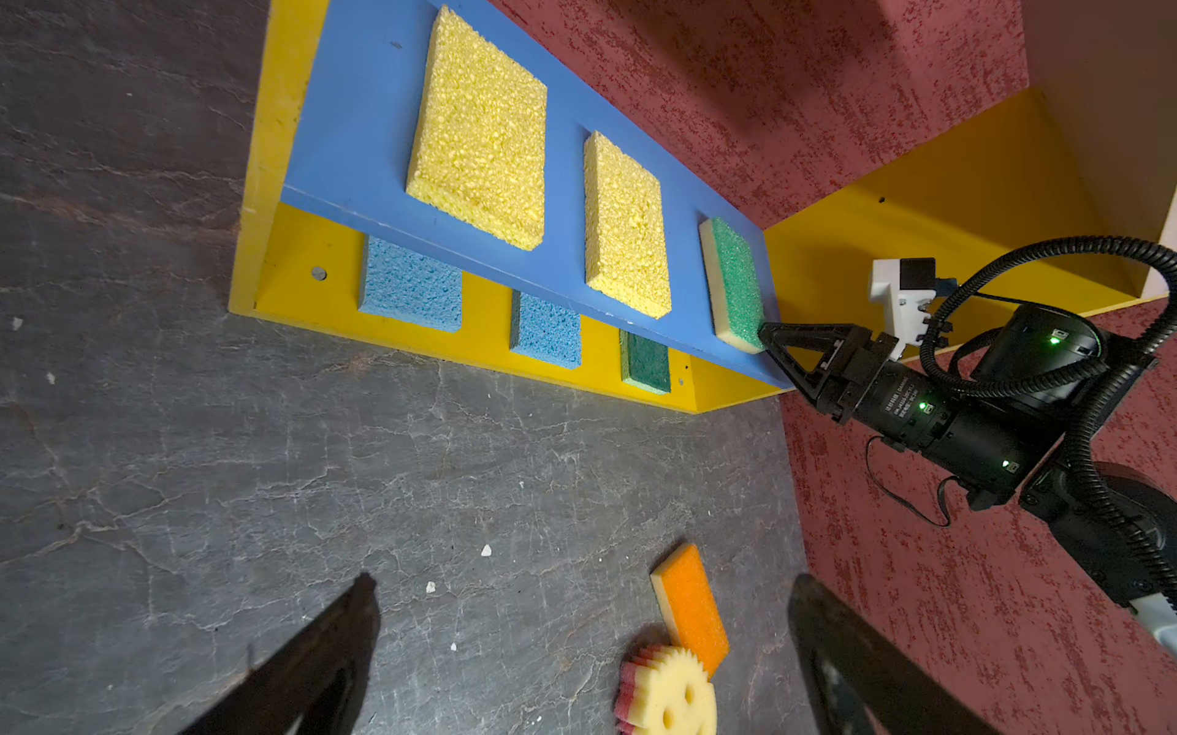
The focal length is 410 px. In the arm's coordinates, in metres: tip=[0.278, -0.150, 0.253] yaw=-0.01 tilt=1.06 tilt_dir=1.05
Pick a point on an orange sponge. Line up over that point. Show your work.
Orange sponge: pixel (680, 577)
Going straight down, the gripper lands at: (325, 574)
Gap right in the picture ≈ 0.340 m
Gap up in the picture ≈ -0.014 m
Picture right, in the arm's axes = (cos(yaw), sin(yaw)) = (cos(-0.01), sin(-0.01)) = (1.000, -0.010)
Picture up, in the arm's axes = (-sin(yaw), cos(yaw)) = (0.010, 1.000)
Move = gap right × picture right + gap up × picture up = 0.340 × (1.000, -0.010) + (-0.014) × (0.010, 1.000) = (0.340, -0.017) m
Target = tip + move = (0.278, -0.150) + (0.340, -0.017) = (0.618, -0.167) m
Distance to move = √(0.340² + (-0.017)²) = 0.340 m
Lined up already (within 0.02 m)? 0.340 ≥ 0.02, so no
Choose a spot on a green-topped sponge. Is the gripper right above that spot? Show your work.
Green-topped sponge: pixel (643, 356)
Going straight down, the gripper lands at: (325, 574)
Gap right in the picture ≈ 0.283 m
Gap up in the picture ≈ 0.211 m
Picture right, in the arm's axes = (cos(yaw), sin(yaw)) = (cos(-0.01), sin(-0.01)) = (1.000, -0.010)
Picture up, in the arm's axes = (-sin(yaw), cos(yaw)) = (0.010, 1.000)
Move = gap right × picture right + gap up × picture up = 0.283 × (1.000, -0.010) + 0.211 × (0.010, 1.000) = (0.285, 0.208) m
Target = tip + move = (0.278, -0.150) + (0.285, 0.208) = (0.563, 0.058) m
Distance to move = √(0.285² + 0.208²) = 0.353 m
Lined up (within 0.02 m)? 0.353 ≥ 0.02, so no
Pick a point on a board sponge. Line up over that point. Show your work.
Board sponge: pixel (476, 166)
Going straight down, the gripper lands at: (325, 574)
Gap right in the picture ≈ -0.001 m
Gap up in the picture ≈ 0.191 m
Picture right, in the arm's axes = (cos(yaw), sin(yaw)) = (cos(-0.01), sin(-0.01)) = (1.000, -0.010)
Picture up, in the arm's axes = (-sin(yaw), cos(yaw)) = (0.010, 1.000)
Move = gap right × picture right + gap up × picture up = -0.001 × (1.000, -0.010) + 0.191 × (0.010, 1.000) = (0.001, 0.191) m
Target = tip + move = (0.278, -0.150) + (0.001, 0.191) = (0.279, 0.041) m
Distance to move = √(0.001² + 0.191²) = 0.191 m
Lined up already (within 0.02 m)? 0.191 ≥ 0.02, so no
